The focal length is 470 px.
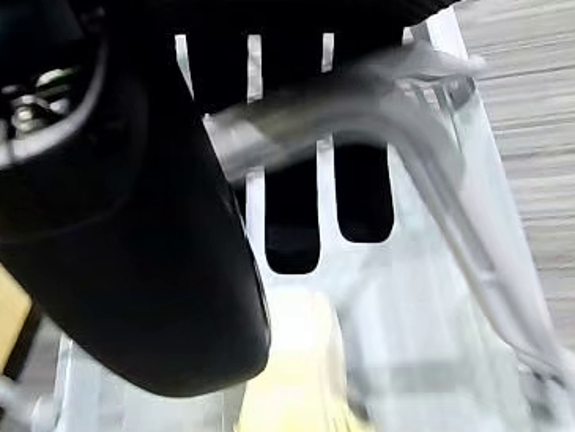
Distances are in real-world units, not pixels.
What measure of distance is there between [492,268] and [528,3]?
112.6 centimetres

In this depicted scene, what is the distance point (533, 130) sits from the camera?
831mm

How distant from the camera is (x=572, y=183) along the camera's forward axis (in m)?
0.752

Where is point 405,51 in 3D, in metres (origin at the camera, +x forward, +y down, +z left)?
(0.086, -0.030, -0.021)

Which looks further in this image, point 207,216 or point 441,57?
point 441,57

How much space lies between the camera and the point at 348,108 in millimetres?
83

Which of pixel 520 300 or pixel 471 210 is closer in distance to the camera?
pixel 471 210

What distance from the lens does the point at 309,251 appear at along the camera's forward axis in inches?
4.95

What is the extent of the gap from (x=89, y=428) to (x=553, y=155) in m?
0.778

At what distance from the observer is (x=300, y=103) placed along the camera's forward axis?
82 mm

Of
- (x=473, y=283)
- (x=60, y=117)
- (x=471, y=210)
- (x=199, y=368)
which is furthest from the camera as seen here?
(x=473, y=283)

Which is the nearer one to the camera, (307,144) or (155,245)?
(155,245)

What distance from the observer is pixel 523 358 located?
0.595 feet

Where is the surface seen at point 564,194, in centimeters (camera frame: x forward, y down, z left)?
(74.2, -3.4, -41.2)

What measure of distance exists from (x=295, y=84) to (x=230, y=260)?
3.5 cm

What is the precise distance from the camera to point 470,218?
0.345ft

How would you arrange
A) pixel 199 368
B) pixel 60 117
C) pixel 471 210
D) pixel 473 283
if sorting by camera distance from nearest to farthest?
pixel 60 117 < pixel 199 368 < pixel 471 210 < pixel 473 283

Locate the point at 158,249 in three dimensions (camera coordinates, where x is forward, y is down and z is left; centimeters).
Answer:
(6.1, 0.4, 1.7)

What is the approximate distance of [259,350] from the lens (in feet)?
0.272

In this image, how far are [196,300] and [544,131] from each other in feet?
2.916

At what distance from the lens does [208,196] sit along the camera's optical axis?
64 millimetres
